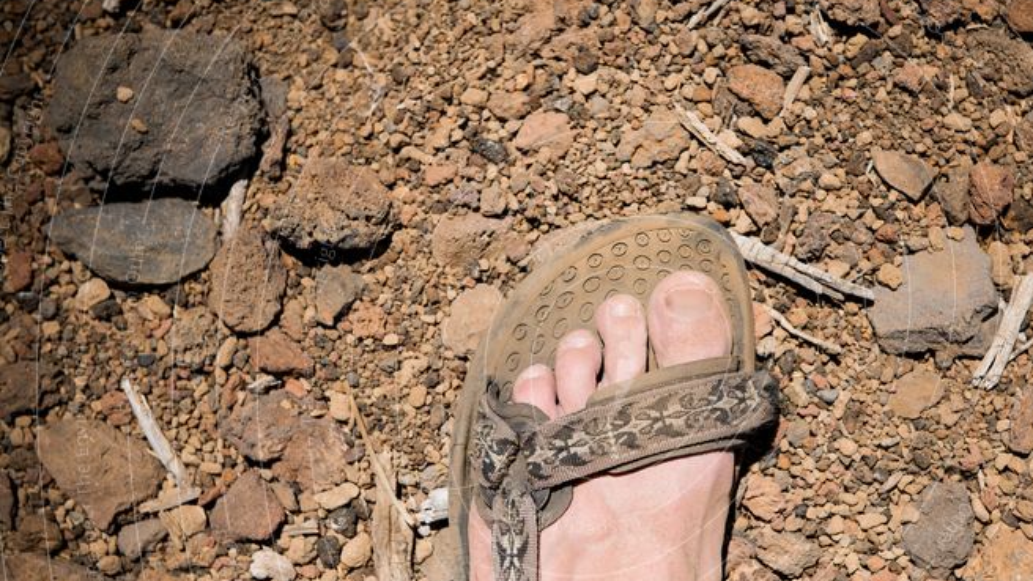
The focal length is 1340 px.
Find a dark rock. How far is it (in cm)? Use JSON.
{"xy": [161, 103], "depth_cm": 51.7}
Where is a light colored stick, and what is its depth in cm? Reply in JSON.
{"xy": [391, 539], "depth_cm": 53.3}
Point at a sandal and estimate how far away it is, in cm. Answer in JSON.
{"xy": [577, 452], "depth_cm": 50.8}
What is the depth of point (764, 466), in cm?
52.9
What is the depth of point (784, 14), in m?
0.525
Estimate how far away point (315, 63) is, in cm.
53.2
